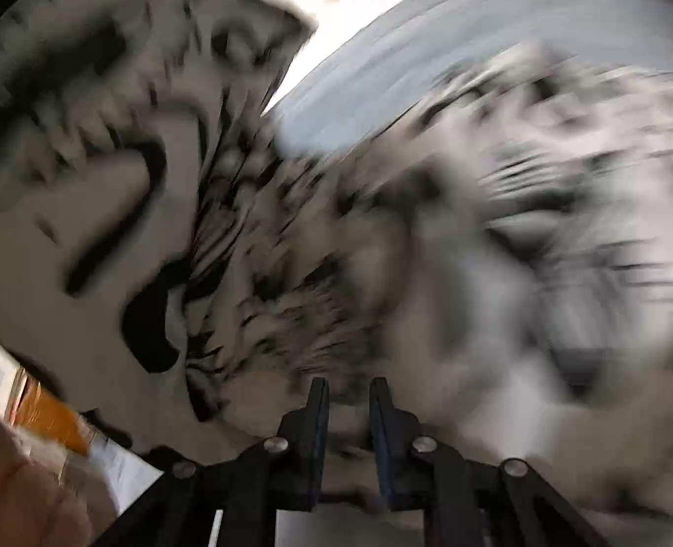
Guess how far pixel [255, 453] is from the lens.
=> 7.0 centimetres
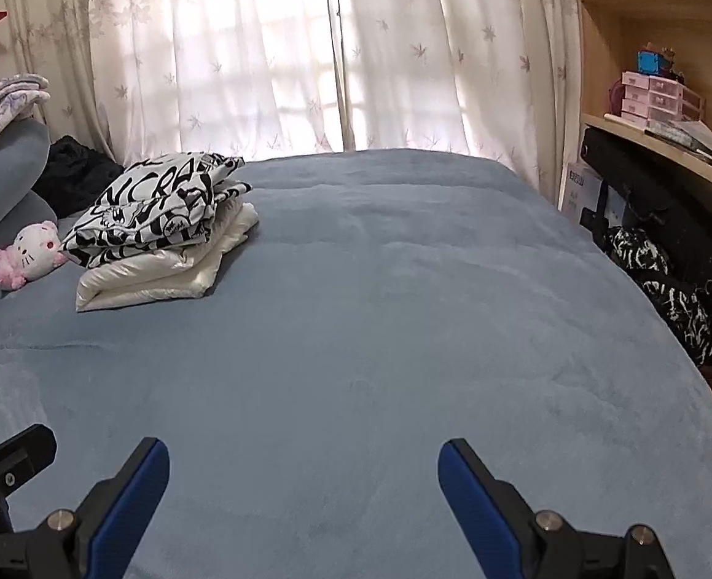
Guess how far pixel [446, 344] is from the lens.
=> 47.1 centimetres
